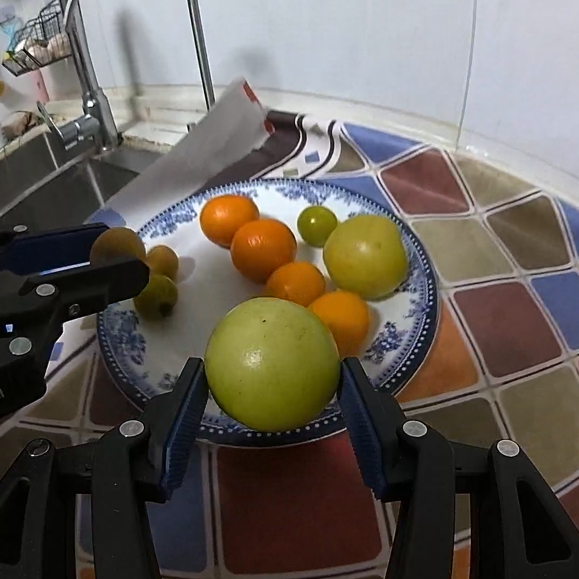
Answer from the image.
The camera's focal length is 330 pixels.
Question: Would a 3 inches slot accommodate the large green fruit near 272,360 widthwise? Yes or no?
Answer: Yes

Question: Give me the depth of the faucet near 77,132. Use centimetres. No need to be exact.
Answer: 41 centimetres

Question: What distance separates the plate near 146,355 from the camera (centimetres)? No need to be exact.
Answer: 17 centimetres

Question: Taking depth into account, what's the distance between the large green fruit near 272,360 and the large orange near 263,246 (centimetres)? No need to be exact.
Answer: 10 centimetres

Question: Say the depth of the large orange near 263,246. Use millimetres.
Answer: 195 millimetres

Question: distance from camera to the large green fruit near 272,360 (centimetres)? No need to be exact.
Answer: 10 centimetres

